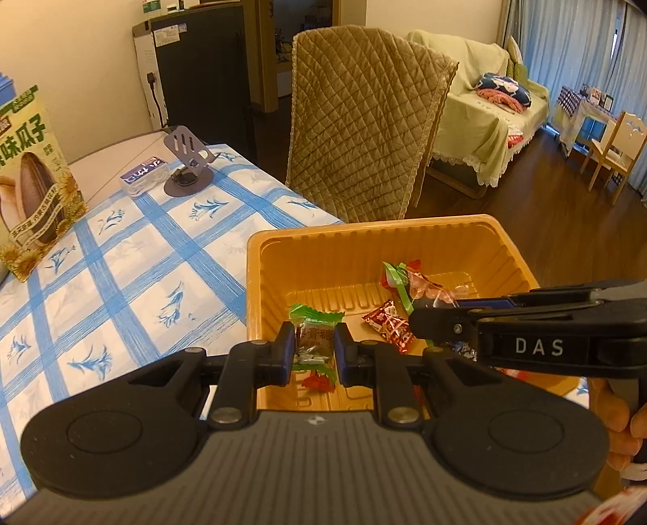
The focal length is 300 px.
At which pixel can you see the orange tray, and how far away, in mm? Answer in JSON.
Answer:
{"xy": [364, 232], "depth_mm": 286}

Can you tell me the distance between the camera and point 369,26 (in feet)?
4.50

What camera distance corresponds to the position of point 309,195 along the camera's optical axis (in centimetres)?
94.2

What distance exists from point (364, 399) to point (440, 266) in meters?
0.17

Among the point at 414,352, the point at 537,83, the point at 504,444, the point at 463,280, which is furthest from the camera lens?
the point at 537,83

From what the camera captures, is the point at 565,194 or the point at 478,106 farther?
the point at 565,194

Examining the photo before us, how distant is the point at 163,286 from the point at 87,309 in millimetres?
110

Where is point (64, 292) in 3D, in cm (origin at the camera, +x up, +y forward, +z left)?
(-5.0, 30.0, 33.9)

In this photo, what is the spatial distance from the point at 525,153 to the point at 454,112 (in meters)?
1.52

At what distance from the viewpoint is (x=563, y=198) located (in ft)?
6.01

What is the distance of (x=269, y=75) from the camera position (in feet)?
7.66

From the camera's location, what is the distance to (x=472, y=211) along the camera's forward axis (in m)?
1.60

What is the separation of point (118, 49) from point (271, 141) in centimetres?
151.2

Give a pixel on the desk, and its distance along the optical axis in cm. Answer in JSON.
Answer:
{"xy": [134, 283], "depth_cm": 31.7}

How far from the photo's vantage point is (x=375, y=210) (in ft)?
2.68

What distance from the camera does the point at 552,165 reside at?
2200 millimetres

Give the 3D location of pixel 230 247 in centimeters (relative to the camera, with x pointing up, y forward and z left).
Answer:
(1.0, 35.6, 10.3)

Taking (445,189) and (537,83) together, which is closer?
(445,189)

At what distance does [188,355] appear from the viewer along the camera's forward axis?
88 millimetres
